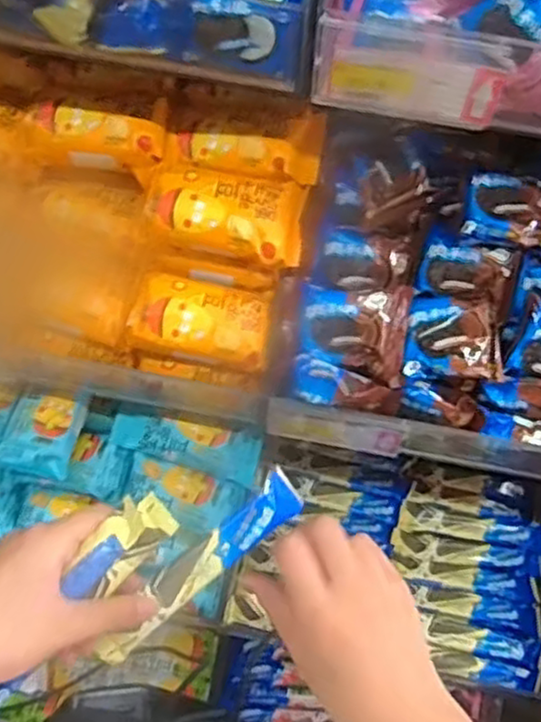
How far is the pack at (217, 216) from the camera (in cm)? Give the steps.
Opposite edges: (145, 204), (301, 228)
True size ≈ 10.4 cm
Size in the image = √((301 - 145)² + (228 - 204)²) = 158 px
Focal length ≈ 720 px
Distance = focal length × true size / size in the image = 720 × 10.4 / 158 = 47.4 cm
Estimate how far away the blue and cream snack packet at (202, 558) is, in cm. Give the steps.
Opposite edges: (103, 661), (293, 486)
True size ≈ 15.5 cm
Size in the image = √((293 - 103)² + (661 - 486)²) = 258 px
Distance = focal length × true size / size in the image = 720 × 15.5 / 258 = 43.3 cm
